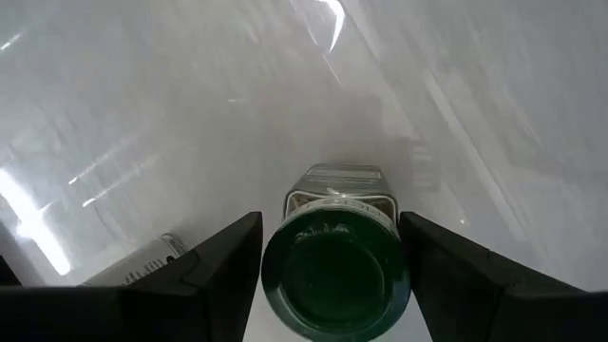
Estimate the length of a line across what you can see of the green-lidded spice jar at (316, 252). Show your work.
True size ≈ 4.0 cm
Edge pixels: (264, 252), (404, 252)
Apparent size = 404 - 264 = 140 px
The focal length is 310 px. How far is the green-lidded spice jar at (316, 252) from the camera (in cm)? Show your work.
Distance from the camera = focal length × true size / apparent size = 310 × 4.0 / 140 = 8.9 cm
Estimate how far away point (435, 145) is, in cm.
18.1
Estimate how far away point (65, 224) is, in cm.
23.1
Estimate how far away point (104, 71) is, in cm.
20.5
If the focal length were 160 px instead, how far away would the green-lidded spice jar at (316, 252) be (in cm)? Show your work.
Distance from the camera = focal length × true size / apparent size = 160 × 4.0 / 140 = 4.6 cm
